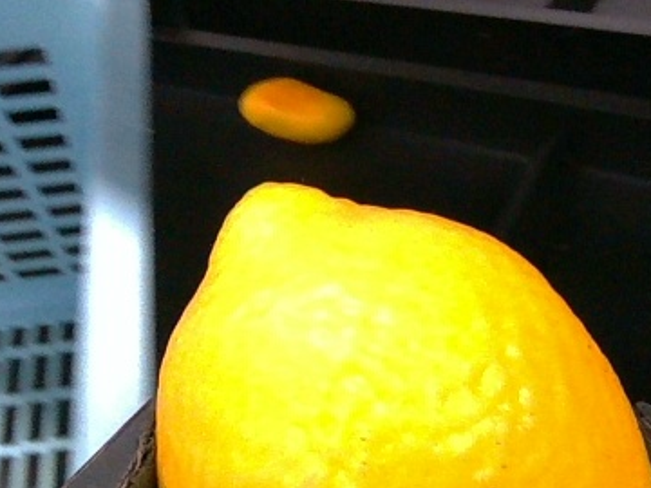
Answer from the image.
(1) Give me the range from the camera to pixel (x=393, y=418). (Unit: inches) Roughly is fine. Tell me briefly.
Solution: The depth is 3 inches.
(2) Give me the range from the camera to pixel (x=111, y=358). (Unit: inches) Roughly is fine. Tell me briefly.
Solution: The depth is 7 inches.
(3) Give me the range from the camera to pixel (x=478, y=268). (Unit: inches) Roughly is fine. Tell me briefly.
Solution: The depth is 3 inches.
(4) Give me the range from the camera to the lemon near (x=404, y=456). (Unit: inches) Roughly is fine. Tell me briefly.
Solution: The depth is 3 inches.
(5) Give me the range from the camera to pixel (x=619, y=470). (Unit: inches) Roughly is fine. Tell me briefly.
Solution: The depth is 3 inches.
